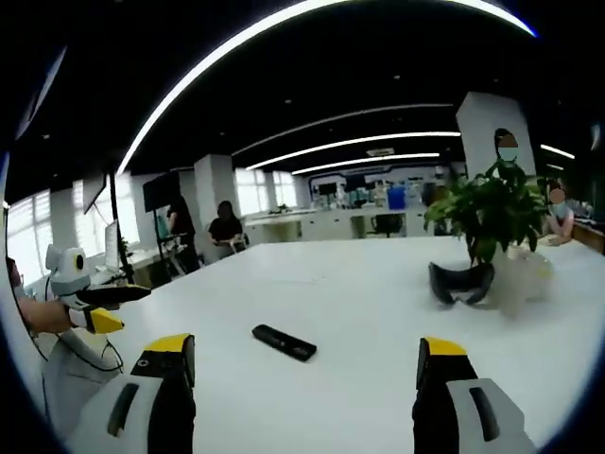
How far does the remote control at pixel (284, 342) lie from the point of view of this shot?
A. 1.1 ft
B. 0.6 ft
A

Say the depth of the table at pixel (359, 313).
A. 0.7 ft
B. 4.4 ft
C. 2.4 ft
D. 1.3 ft
D

What distance is the spot at pixel (313, 412) from the camera at?
A. 2.6 ft
B. 0.6 ft
C. 5.4 ft
D. 1.3 ft
B

Can you tell how much farther the camera is from the spot at pixel (366, 170) than from the spot at pixel (417, 256)?
A. 15.2 ft
B. 7.7 ft
A

I'd like to know the distance between the spot at pixel (345, 195) and the remote control at pixel (284, 342).
A. 10.3 ft
B. 17.7 ft
B

Distance of the spot at pixel (421, 200) from the lens?
A. 3.7 ft
B. 2.3 ft
C. 9.7 ft
D. 6.0 ft
C

Looking at this photo, what's the depth of the spot at pixel (393, 134)?
A. 25.5 ft
B. 12.2 ft
B

From this vantage point, how far off is the spot at pixel (315, 224)?
A. 9.8 ft
B. 15.0 ft
C. 6.4 ft
D. 4.2 ft
A

